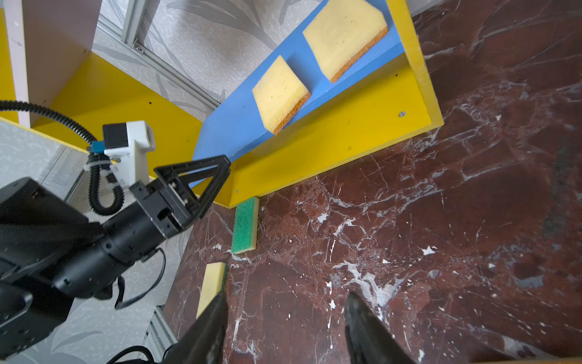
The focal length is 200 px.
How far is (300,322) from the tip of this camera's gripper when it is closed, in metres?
0.269

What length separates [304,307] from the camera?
32.0cm

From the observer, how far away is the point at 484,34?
281 mm

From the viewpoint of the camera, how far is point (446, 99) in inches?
11.21

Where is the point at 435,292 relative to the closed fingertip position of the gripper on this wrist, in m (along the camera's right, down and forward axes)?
(0.166, 0.059, 0.126)

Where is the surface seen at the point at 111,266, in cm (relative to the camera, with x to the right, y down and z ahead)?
(-18.5, 8.3, 22.0)

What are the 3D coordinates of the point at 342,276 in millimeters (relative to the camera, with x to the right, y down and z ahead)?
(85, 126, 297)

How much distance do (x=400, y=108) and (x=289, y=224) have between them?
268mm

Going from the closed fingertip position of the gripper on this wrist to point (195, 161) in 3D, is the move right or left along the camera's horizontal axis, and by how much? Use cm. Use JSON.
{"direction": "left", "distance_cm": 10.1}

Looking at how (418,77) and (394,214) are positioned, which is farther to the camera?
(394,214)

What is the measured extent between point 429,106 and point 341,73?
0.122 m

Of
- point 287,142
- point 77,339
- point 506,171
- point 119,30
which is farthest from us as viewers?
point 119,30

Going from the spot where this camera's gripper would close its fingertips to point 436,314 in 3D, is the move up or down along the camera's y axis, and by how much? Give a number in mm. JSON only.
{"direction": "down", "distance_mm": 77}

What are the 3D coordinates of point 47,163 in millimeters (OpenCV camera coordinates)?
(-617, -50, 534)

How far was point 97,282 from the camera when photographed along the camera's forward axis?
0.716 feet

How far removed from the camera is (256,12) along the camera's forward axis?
49.3cm

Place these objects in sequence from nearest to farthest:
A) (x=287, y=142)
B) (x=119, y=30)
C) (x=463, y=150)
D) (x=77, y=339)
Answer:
(x=463, y=150) → (x=287, y=142) → (x=77, y=339) → (x=119, y=30)

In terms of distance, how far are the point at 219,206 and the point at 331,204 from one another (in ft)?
1.351

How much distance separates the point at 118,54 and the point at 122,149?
2.122 ft

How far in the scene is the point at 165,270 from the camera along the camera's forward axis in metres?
0.730

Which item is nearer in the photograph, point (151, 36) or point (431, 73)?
point (431, 73)

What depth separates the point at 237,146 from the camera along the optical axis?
1.191 feet

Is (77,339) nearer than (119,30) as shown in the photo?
Yes

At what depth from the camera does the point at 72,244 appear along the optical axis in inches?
7.87

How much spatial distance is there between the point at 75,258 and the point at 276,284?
280mm

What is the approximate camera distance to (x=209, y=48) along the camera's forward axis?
62.4cm

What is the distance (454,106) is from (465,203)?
0.423 feet
